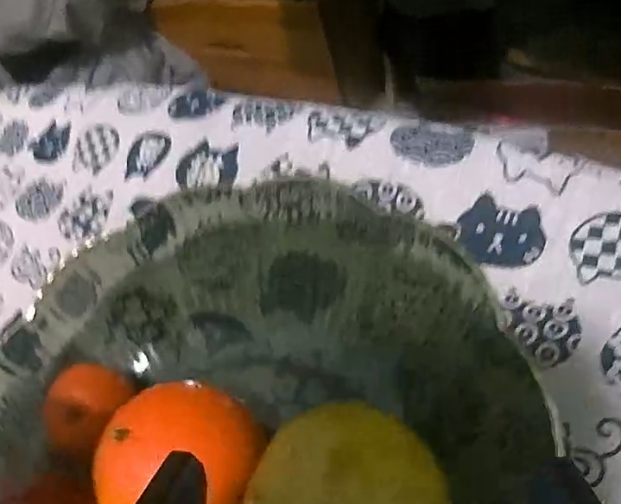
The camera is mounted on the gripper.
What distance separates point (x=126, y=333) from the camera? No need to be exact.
0.26 meters
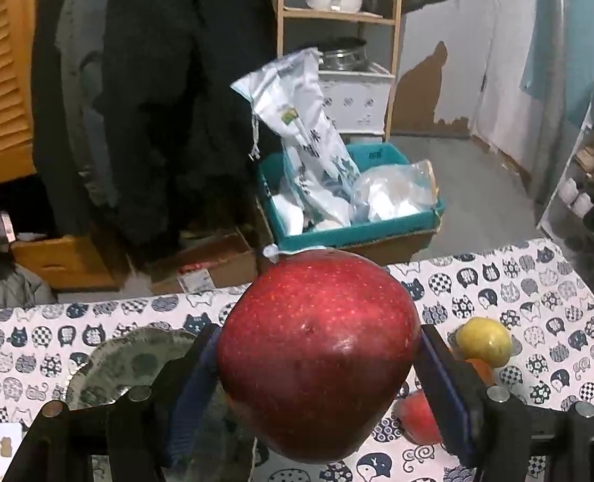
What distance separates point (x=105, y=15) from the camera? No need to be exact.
0.37 meters
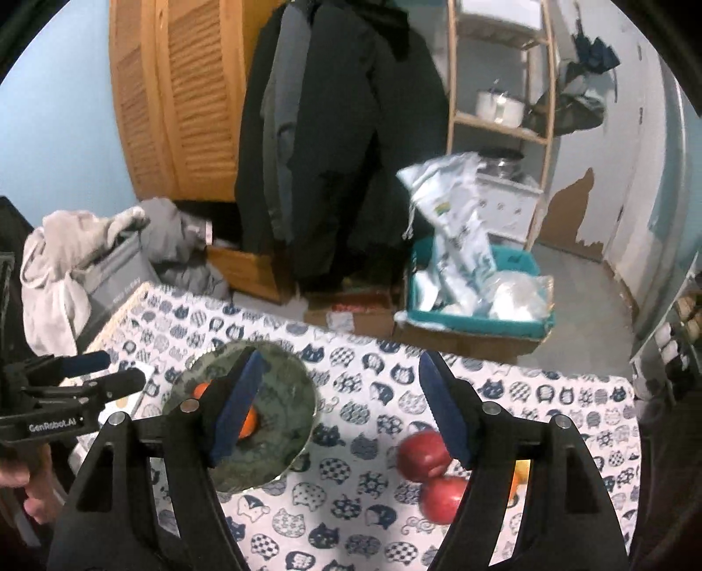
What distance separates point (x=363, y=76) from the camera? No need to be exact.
0.44 meters
